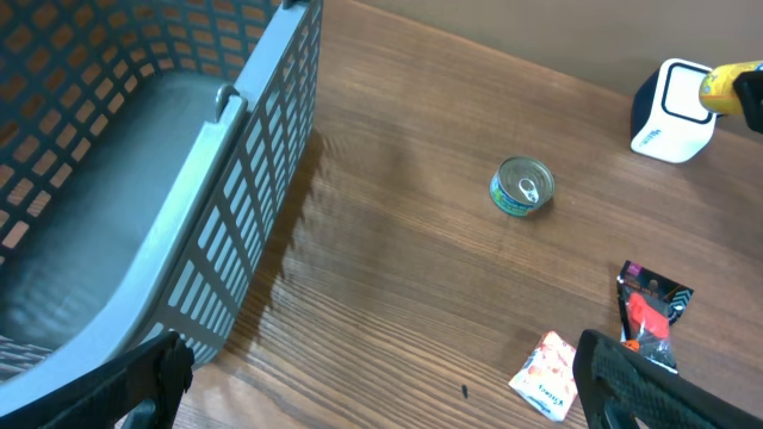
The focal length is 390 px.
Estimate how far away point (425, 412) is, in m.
0.389
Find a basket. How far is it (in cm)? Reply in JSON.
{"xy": [157, 112], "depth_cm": 48.7}
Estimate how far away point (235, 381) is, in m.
0.385
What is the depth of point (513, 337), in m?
0.433
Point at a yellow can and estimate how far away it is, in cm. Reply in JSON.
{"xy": [719, 99], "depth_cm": 43.4}
